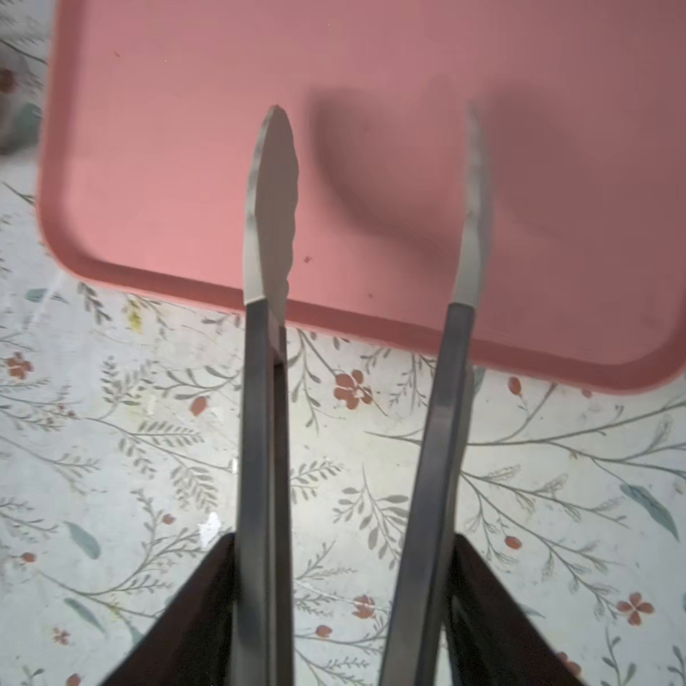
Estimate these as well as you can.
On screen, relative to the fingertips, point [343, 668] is lower.
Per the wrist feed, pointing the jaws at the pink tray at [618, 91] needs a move up.
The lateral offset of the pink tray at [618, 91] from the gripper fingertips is 11.5 cm right.
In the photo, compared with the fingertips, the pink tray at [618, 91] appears higher.
